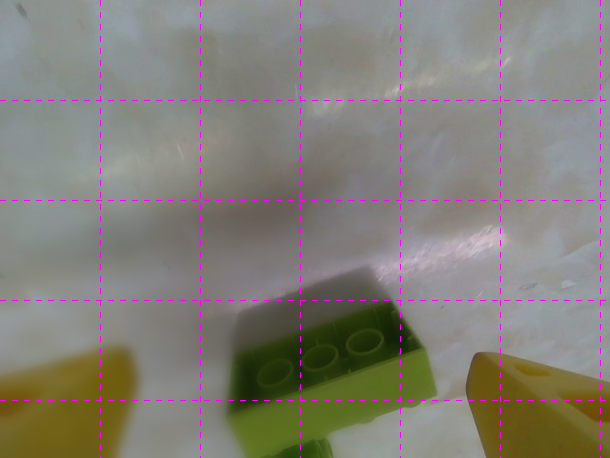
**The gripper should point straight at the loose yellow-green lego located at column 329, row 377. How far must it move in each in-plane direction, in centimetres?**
0.9 cm right, 2.0 cm down

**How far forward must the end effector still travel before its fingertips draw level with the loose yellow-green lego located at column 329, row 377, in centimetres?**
1.6 cm

